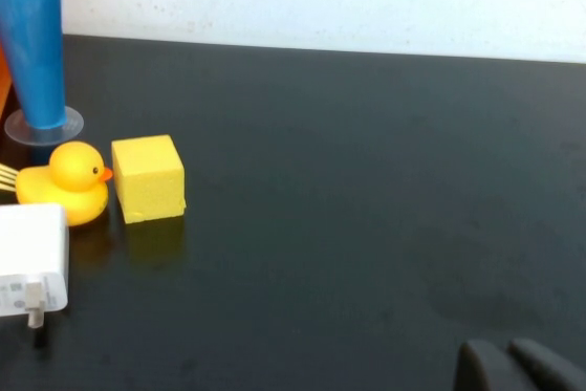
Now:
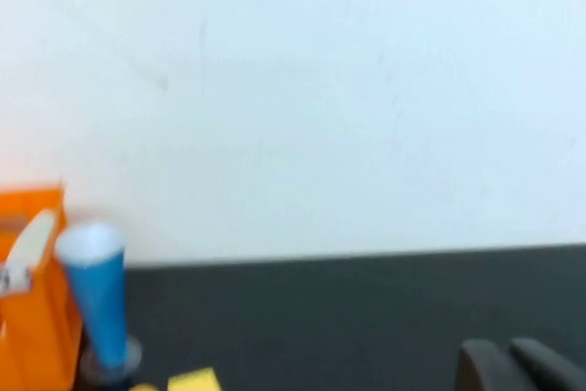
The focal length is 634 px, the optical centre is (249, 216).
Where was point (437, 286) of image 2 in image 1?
[445, 91]
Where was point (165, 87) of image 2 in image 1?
out of view
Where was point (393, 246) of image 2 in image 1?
[395, 50]
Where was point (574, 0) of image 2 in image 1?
out of view
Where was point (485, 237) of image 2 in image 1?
[504, 48]
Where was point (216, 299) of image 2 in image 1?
[180, 80]
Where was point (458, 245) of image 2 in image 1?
[470, 56]
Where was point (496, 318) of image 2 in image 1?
[511, 125]
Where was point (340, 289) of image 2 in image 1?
[330, 85]
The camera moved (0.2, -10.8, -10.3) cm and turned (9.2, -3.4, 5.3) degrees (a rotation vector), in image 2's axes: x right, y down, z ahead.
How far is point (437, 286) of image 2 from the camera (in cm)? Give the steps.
Match in image 1: (445, 91)
Lens distortion: small
Without the rotation = (445, 91) rotated by (-9.2, 3.4, -5.3) degrees = (475, 174)
Parallax in y = 174 - 286 = -112 px
Pixels from centre = 174 - 216 = -42 px
Depth = (focal length × move down - pixels from centre × move ahead) / parallax = (634 × (-10.8) - (-42) × (-10.3)) / (-112) = (-6847.2 - 432.6) / (-112) = -7279.8 / (-112) = 65.0 cm
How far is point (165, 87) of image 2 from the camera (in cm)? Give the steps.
Match in image 1: out of view, so can't triangulate
Depth by eye ≈ 61.9 cm
